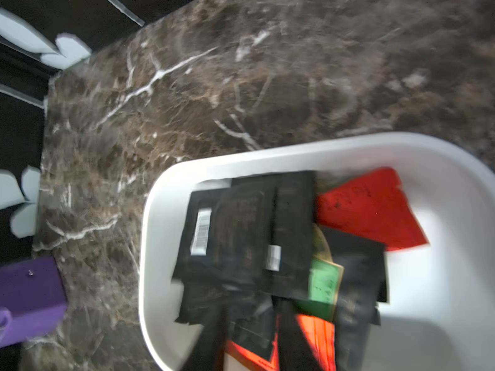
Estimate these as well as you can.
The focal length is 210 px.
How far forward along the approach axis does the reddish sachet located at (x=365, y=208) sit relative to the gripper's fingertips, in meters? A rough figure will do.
0.07 m forward.

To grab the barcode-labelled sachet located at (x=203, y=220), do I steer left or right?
Left, no doubt.

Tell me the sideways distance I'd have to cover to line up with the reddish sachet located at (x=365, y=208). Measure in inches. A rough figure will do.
Best guess: 3 in right.

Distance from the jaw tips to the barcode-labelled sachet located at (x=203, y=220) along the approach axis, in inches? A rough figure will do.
About 4 in, forward only.

